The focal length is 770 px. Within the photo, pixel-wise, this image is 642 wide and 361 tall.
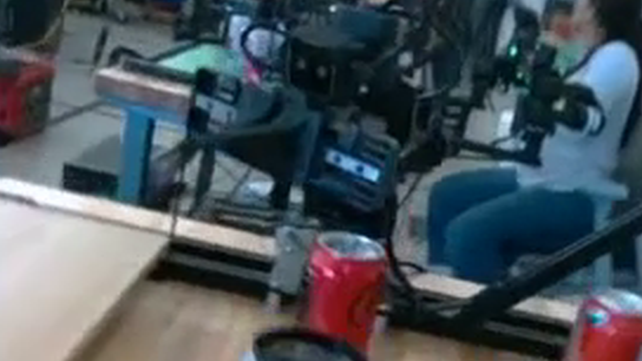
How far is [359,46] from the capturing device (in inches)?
24.23

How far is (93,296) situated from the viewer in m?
0.61

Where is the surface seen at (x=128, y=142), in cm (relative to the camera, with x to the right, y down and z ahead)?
(-42.2, -7.8, 181.1)

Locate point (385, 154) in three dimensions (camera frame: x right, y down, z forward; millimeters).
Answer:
(49, -18, 570)

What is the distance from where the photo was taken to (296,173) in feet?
1.92

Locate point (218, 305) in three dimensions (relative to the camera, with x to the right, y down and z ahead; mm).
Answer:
(-95, 119, 735)

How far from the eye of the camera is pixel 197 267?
2.533ft

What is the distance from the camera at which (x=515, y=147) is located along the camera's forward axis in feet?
6.43

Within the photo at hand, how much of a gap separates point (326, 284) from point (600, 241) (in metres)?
0.32

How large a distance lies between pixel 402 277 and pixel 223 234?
214 mm

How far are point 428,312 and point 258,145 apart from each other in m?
0.29

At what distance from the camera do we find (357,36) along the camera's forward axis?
62.8 cm

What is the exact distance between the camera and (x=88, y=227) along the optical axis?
74.2cm

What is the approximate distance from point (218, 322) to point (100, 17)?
13.628ft

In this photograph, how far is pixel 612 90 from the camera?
1.80m

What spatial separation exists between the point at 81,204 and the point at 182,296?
234 millimetres

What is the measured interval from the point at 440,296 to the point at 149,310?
30.3 cm

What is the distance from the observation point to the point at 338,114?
1.988ft
